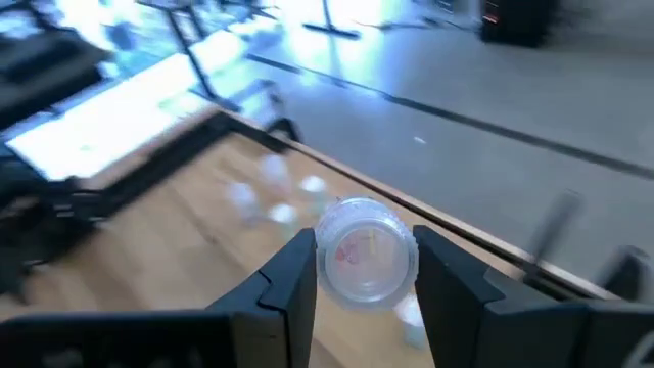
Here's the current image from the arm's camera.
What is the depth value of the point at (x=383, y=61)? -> 2.66 m
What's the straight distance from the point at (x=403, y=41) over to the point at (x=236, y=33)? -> 1.82 m
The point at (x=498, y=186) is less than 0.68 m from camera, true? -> no
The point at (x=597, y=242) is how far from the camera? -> 1.31 m
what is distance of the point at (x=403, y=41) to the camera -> 2.86 m
